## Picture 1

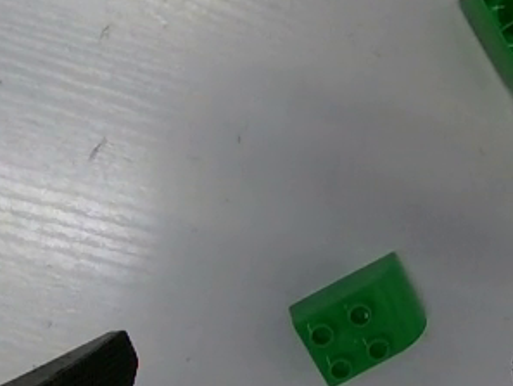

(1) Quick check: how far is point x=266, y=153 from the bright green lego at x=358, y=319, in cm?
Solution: Approx. 7.0 centimeters.
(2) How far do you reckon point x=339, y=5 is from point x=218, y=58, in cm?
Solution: Approx. 4.6 centimeters.
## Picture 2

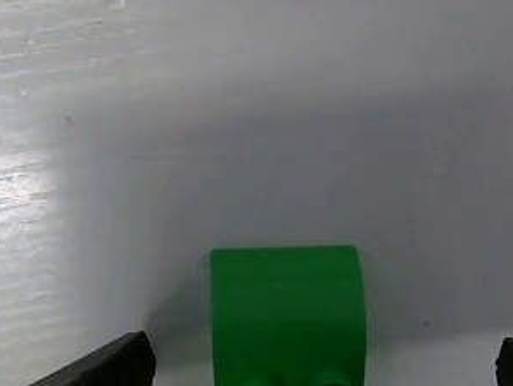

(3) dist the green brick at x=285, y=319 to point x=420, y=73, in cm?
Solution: Approx. 5.5 centimeters.
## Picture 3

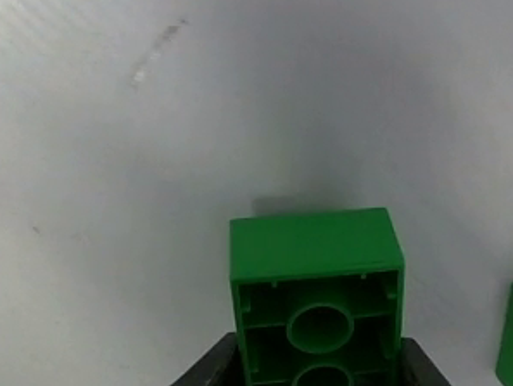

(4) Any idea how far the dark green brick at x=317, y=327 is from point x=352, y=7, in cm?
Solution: Approx. 5.9 centimeters.
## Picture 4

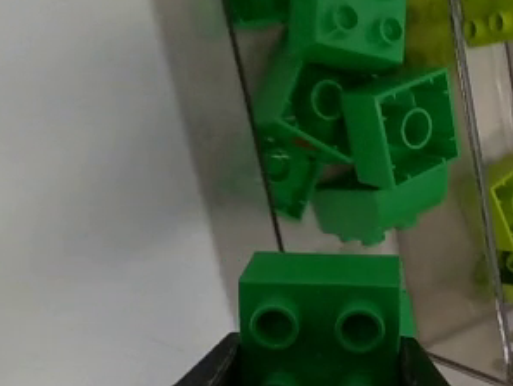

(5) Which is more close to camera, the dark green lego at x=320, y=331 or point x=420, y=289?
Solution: The dark green lego at x=320, y=331.
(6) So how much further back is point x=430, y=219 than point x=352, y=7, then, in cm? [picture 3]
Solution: Approx. 2.2 centimeters.
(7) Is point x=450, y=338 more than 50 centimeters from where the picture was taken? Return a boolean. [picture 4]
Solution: False
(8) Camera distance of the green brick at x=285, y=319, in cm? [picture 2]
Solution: Approx. 12.9 centimeters.
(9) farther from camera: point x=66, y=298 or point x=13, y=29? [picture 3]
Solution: Point x=66, y=298.
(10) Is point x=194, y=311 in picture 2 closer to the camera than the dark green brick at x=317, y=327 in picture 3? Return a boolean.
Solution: False
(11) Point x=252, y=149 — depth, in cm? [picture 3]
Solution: Approx. 13.5 centimeters.
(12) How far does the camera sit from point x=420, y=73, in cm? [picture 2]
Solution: Approx. 13.5 centimeters.
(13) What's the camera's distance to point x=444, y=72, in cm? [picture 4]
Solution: Approx. 21.2 centimeters.
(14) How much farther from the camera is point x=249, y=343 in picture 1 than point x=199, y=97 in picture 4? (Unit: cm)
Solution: 3.6 centimeters.
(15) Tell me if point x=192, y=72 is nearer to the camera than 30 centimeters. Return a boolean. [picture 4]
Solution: True
